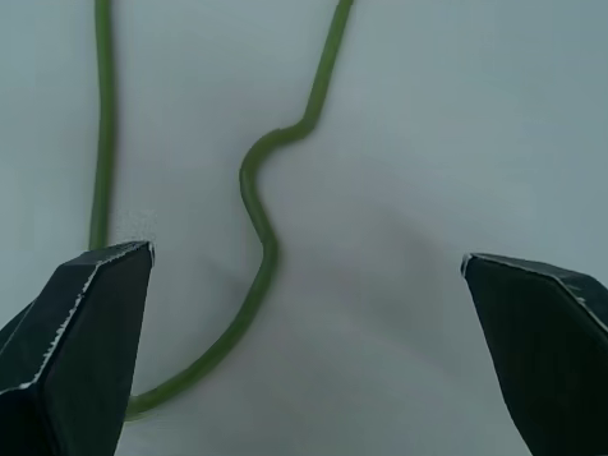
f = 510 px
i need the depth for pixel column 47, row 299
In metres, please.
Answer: 0.065 m from the camera.
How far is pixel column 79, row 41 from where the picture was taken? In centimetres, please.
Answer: Somewhere near 15.3 cm.
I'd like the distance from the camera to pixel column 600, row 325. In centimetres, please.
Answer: About 6.7 cm.
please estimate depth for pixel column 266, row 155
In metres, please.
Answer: It's 0.156 m away.
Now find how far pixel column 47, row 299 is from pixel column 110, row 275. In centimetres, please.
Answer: About 1.1 cm apart.
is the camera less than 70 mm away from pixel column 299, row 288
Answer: No
